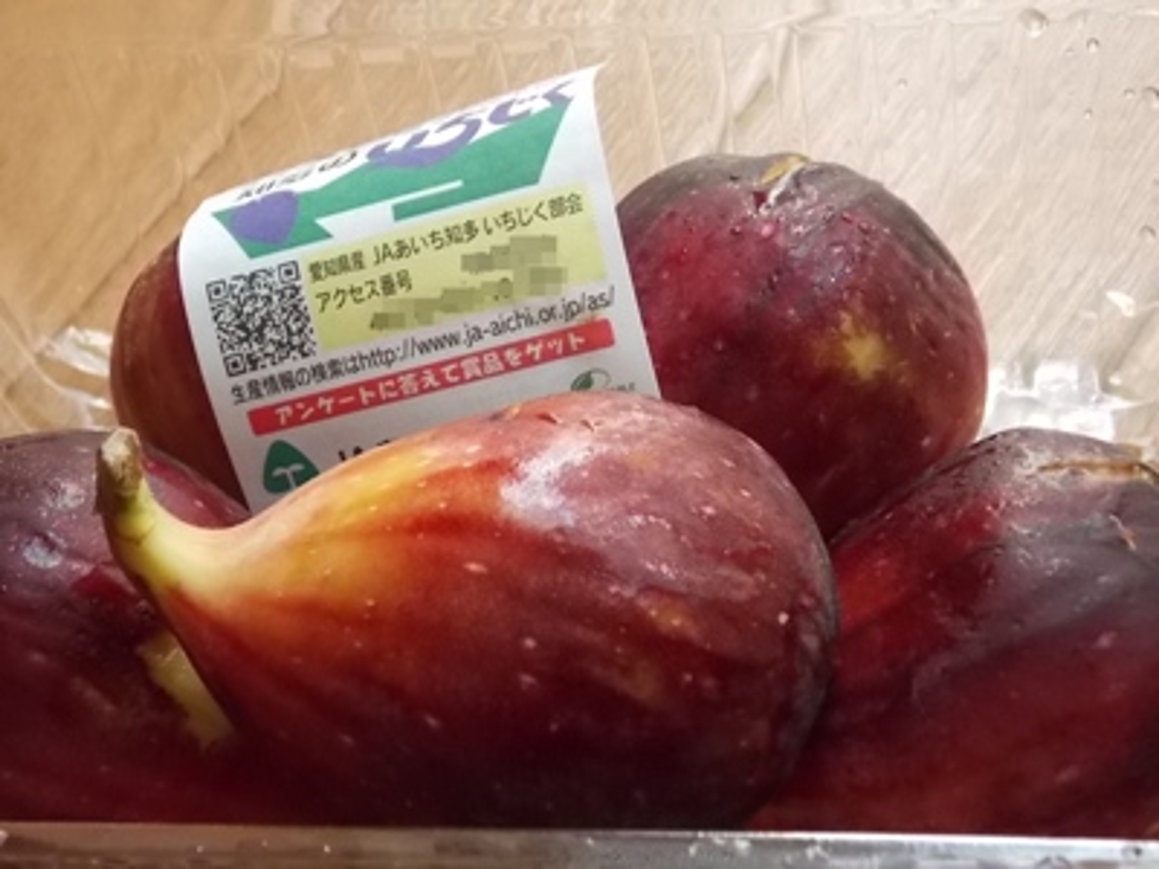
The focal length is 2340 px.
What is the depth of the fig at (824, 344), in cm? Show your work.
Opposite edges: (671, 165), (894, 490)
Actual span ≈ 5.9 cm
Apparent span = √((894 - 671)² + (490 - 165)²) = 394 px
Depth = focal length × actual span / apparent span = 2340 × 5.9 / 394 = 35.0 cm
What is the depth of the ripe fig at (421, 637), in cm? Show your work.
Opposite edges: (113, 557), (828, 557)
Actual span ≈ 9.2 cm
Apparent span = 828 - 113 = 715 px
Depth = focal length × actual span / apparent span = 2340 × 9.2 / 715 = 30.1 cm
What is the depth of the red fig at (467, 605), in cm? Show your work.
Opposite edges: (110, 552), (829, 556)
Actual span ≈ 9.2 cm
Apparent span = √((829 - 110)² + (556 - 552)²) = 719 px
Depth = focal length × actual span / apparent span = 2340 × 9.2 / 719 = 29.9 cm
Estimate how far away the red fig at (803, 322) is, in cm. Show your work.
Opposite edges: (686, 160), (907, 480)
Actual span ≈ 5.8 cm
Apparent span = √((907 - 686)² + (480 - 160)²) = 389 px
Depth = focal length × actual span / apparent span = 2340 × 5.8 / 389 = 34.9 cm
